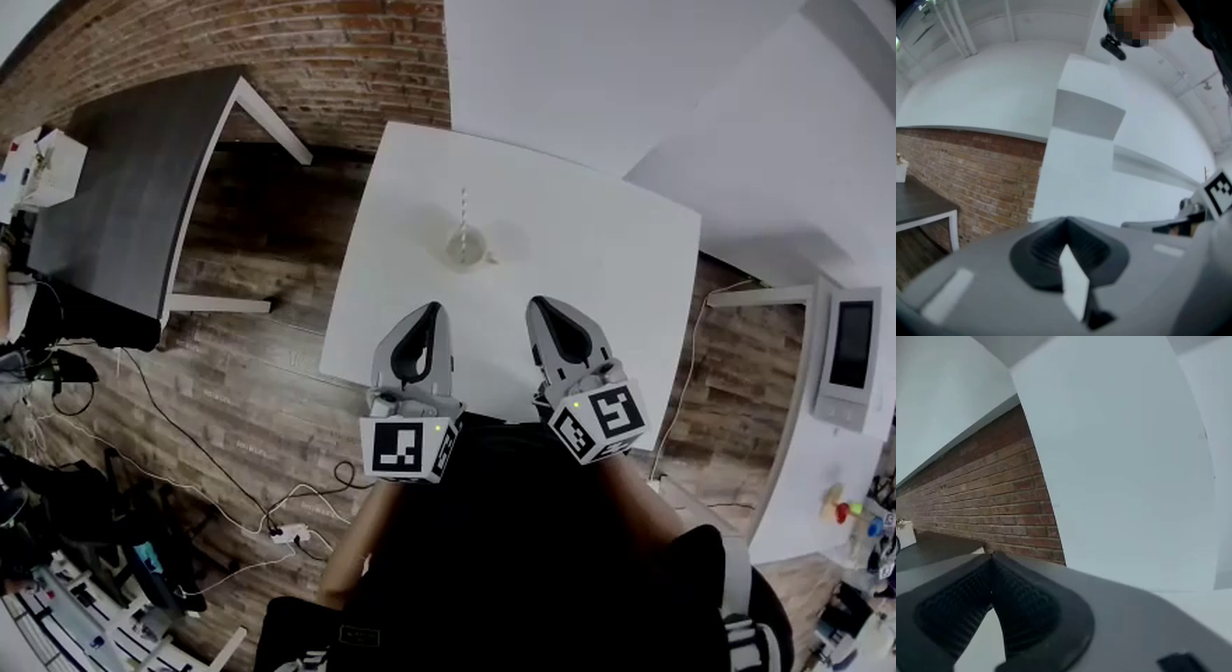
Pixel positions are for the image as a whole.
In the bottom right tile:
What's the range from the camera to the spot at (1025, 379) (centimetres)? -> 42.9 cm.
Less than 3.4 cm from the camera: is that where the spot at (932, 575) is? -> No.
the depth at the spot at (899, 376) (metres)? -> 0.874 m.
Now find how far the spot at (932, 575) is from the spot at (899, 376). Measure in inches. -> 80.0 in.
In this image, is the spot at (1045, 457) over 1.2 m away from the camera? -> No.
